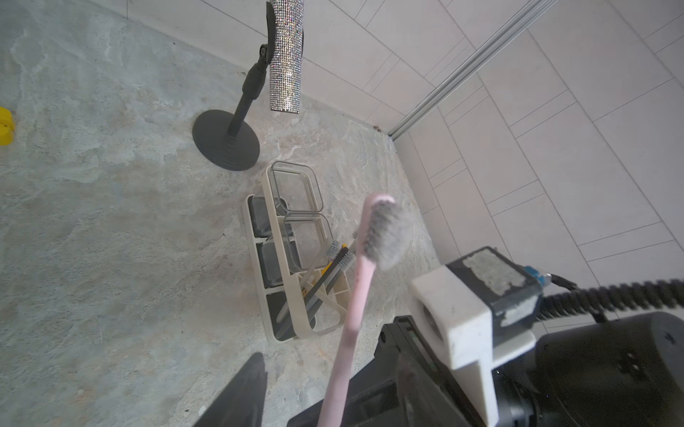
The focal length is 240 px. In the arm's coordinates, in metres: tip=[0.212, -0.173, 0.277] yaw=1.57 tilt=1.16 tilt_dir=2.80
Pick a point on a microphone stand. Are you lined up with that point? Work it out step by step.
Microphone stand: at (226, 140)
Spot straight below the gripper: (191, 378)
Gap right in the picture ≈ -0.045 m, after correcting for the viewing angle (in raw pixels, the point is right of the landing spot)
Gap up in the picture ≈ 0.325 m
Picture right, in the arm's axes = (cos(yaw), sin(yaw)) = (cos(1.57), sin(1.57)) = (0.001, 1.000)
Picture up, in the arm's axes = (-sin(yaw), cos(yaw)) = (-1.000, 0.001)
Move = gap right × picture right + gap up × picture up = -0.045 × (0.001, 1.000) + 0.325 × (-1.000, 0.001) = (-0.325, -0.045) m
Goal = tip + move = (0.212, -0.173) + (-0.325, -0.045) = (-0.113, -0.218) m
Length of the move = √((-0.325)² + (-0.045)²) = 0.328 m
Lined up (within 0.02 m)? 0.328 ≥ 0.02, so no
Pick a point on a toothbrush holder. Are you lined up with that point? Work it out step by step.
Toothbrush holder: at (255, 254)
Spot straight below the gripper: (191, 378)
Gap right in the picture ≈ 0.042 m
Gap up in the picture ≈ 0.152 m
Picture right, in the arm's axes = (cos(yaw), sin(yaw)) = (cos(1.57), sin(1.57)) = (0.001, 1.000)
Picture up, in the arm's axes = (-sin(yaw), cos(yaw)) = (-1.000, 0.001)
Move = gap right × picture right + gap up × picture up = 0.042 × (0.001, 1.000) + 0.152 × (-1.000, 0.001) = (-0.152, 0.042) m
Goal = tip + move = (0.212, -0.173) + (-0.152, 0.042) = (0.060, -0.131) m
Length of the move = √((-0.152)² + 0.042²) = 0.158 m
Lined up (within 0.02 m)? 0.158 ≥ 0.02, so no
